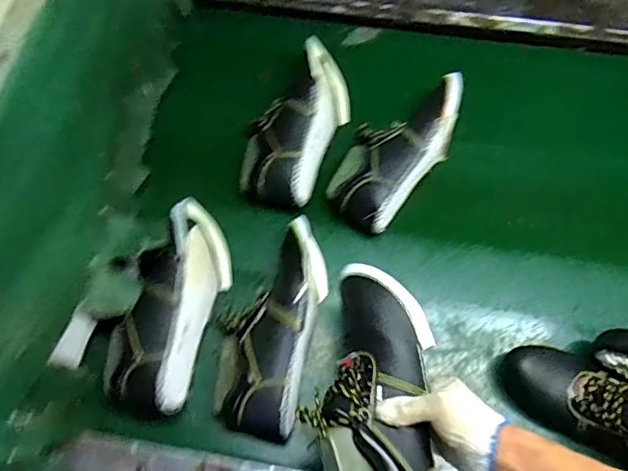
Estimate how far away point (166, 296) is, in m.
0.68
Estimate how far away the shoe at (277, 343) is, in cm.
72.5
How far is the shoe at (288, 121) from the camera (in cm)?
85.3
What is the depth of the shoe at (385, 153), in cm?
82.2
